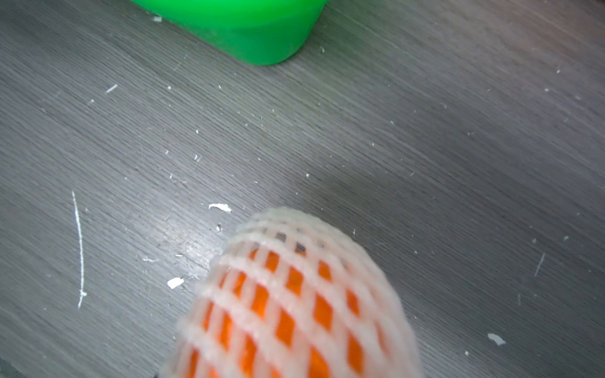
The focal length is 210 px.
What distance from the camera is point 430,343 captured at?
148 mm

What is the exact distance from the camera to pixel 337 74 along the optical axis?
0.150 m

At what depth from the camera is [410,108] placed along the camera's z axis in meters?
0.149

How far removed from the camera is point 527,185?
0.146m

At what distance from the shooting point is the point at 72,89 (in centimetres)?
15.6

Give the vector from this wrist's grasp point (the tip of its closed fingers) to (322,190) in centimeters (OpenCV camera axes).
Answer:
(2.1, -5.1, 5.5)

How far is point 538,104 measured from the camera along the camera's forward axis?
5.76 inches

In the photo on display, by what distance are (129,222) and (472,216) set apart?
0.801ft

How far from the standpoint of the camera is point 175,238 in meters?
0.153

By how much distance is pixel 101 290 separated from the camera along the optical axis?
0.155 metres

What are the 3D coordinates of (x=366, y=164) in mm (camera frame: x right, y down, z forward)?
(53, -17, 150)

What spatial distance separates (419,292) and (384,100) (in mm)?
128

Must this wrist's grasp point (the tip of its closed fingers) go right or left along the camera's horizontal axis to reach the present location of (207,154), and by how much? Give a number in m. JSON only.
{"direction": "left", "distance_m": 0.061}

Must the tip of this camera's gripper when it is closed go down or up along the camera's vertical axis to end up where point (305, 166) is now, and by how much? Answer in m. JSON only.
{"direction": "up", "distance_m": 0.067}

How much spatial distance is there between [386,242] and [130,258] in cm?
18.5

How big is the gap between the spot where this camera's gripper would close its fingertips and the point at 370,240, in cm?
7.9

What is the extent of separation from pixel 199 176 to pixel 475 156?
0.195 meters

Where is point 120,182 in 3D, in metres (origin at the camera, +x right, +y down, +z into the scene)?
(-0.125, -0.006, 0.155)

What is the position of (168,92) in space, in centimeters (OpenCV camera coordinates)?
(-8.9, -6.6, 15.4)

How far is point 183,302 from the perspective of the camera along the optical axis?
153mm

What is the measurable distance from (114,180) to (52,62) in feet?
0.311

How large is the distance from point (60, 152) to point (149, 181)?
0.231 feet
